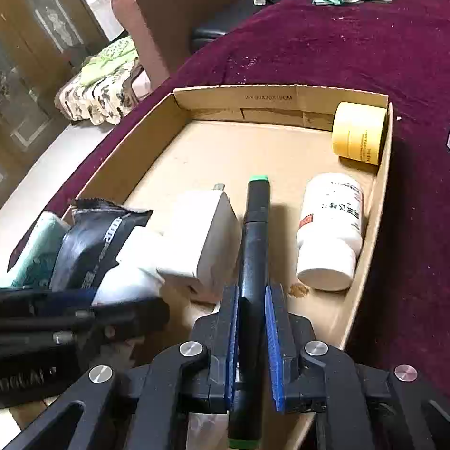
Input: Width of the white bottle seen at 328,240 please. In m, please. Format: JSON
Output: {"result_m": 0.031}
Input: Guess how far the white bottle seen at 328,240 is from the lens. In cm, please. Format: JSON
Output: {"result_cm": 13.4}
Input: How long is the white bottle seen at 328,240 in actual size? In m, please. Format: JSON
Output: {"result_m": 0.061}
